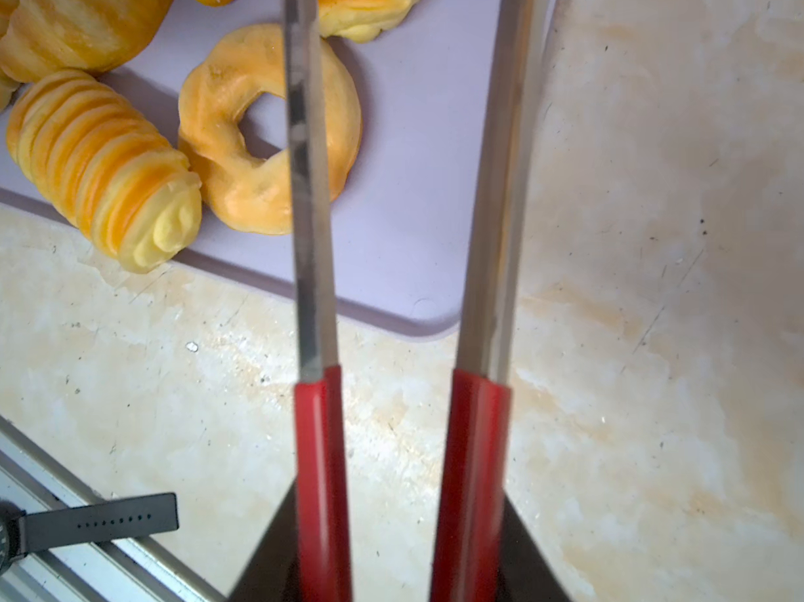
For a straight-on approach to the lilac tray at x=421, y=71, what lateral and vertical repositioning does the gripper need first? In centimetres, please. 1.9 cm to the right, then 5.6 cm up
distance camera the striped croissant at x=98, y=160
In centimetres, please. 21.2 cm
Up-down offset from the TCP line to the striped croissant at x=98, y=160, per the wrist camera? In centimetres, please. 2.3 cm up
